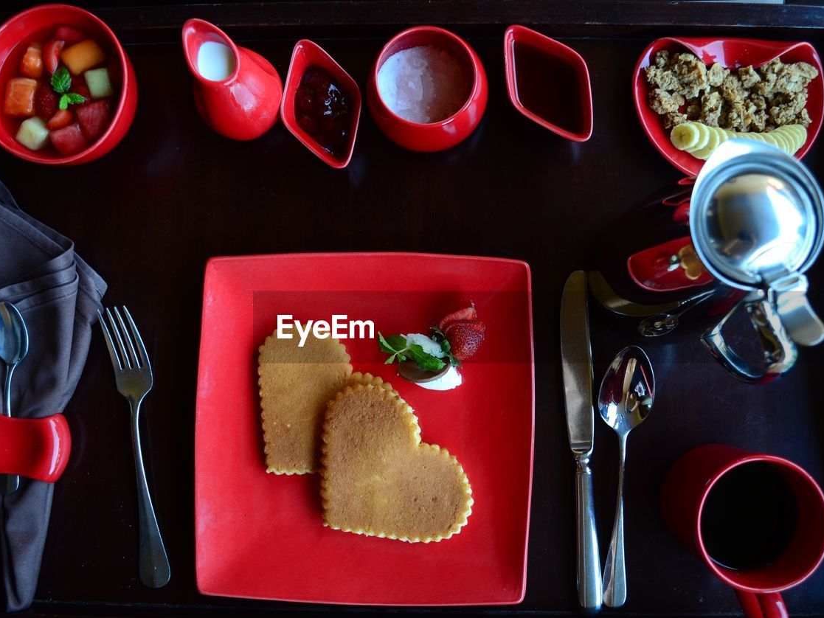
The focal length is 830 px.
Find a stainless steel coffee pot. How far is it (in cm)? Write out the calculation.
Position in the image: (761, 248)
Edge pixels: (748, 141), (774, 377)
Apparent size = √((774 - 748)² + (377 - 141)²) = 237 px
True size ≈ 12.6 cm
Distance = focal length · true size / apparent size = 830 · 12.6 / 237 = 44.1 cm
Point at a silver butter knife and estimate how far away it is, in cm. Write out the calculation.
Position in the image: (580, 431)
Edge pixels: (574, 273), (594, 610)
Apparent size = √((594 - 574)² + (610 - 273)²) = 338 px
True size ≈ 22.9 cm
Distance = focal length · true size / apparent size = 830 · 22.9 / 338 = 56.2 cm
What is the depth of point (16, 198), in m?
0.602
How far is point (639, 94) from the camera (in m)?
0.577
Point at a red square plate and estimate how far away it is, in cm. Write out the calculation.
Position in the image: (458, 420)
Edge pixels: (299, 599), (432, 256)
Apparent size = √((432 - 299)² + (599 - 256)²) = 368 px
True size ≈ 25.3 cm
Distance = focal length · true size / apparent size = 830 · 25.3 / 368 = 57.1 cm
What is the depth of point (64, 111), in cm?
56.8
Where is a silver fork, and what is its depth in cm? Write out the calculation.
Position in the image: (134, 393)
Edge pixels: (123, 308), (157, 585)
Apparent size = √((157 - 123)² + (585 - 308)²) = 279 px
True size ≈ 19.5 cm
Distance = focal length · true size / apparent size = 830 · 19.5 / 279 = 58.0 cm
